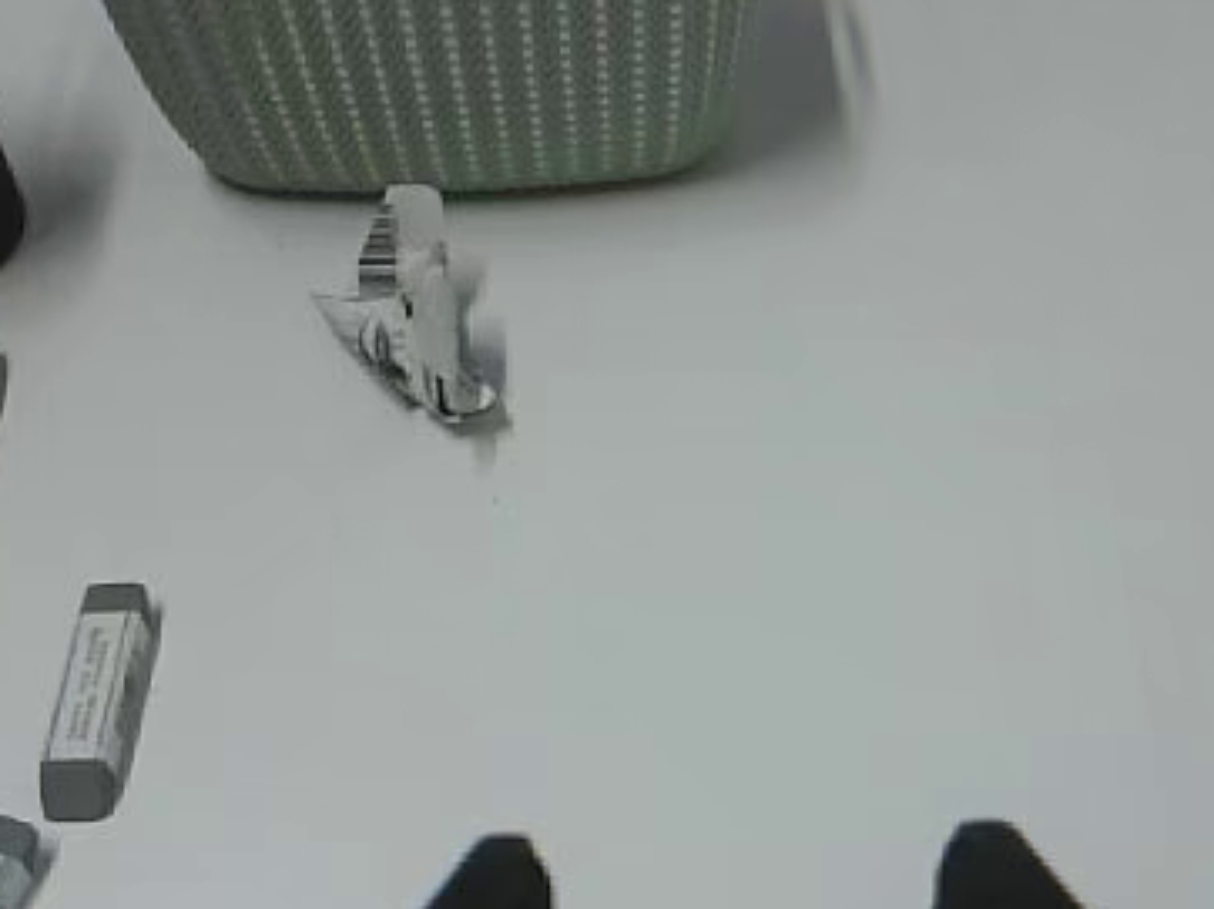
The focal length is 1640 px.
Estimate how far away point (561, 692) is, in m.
0.39
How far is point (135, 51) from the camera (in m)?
0.47
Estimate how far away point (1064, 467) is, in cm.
43.9
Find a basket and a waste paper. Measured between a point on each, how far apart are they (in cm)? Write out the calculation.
Basket: pixel (430, 28), depth ~ 44.9 cm
Waste paper: pixel (430, 330), depth ~ 44.1 cm
Difference in the image plane ~ 8.3 cm
Depth difference = 44.9 - 44.1 = 0.8 cm
Total distance = sqrt(difference in the image plane**2 + depth difference**2) = sqrt(8.3**2 + 0.8**2) = 8.3 cm
